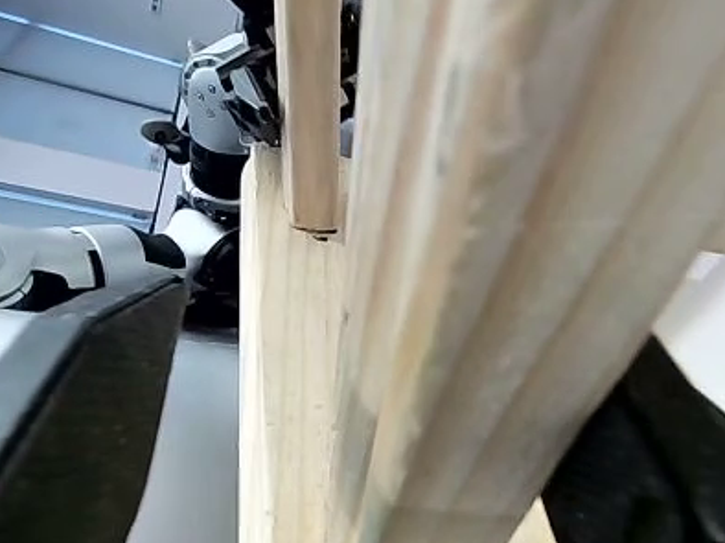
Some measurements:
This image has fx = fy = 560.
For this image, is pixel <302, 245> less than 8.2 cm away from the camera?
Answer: No
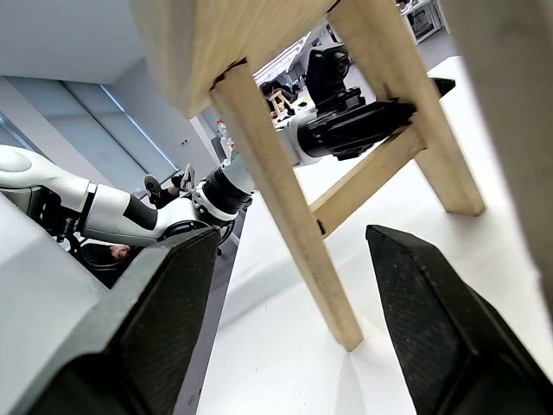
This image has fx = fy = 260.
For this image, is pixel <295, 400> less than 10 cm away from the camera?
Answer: No
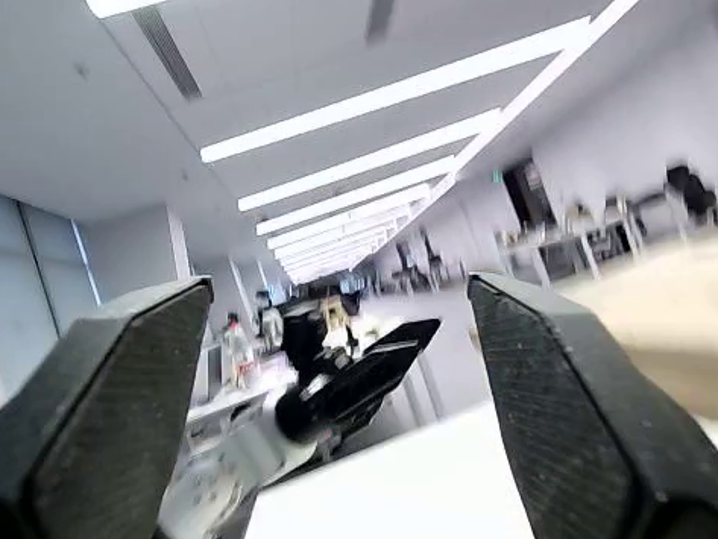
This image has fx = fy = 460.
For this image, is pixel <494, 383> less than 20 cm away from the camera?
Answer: Yes
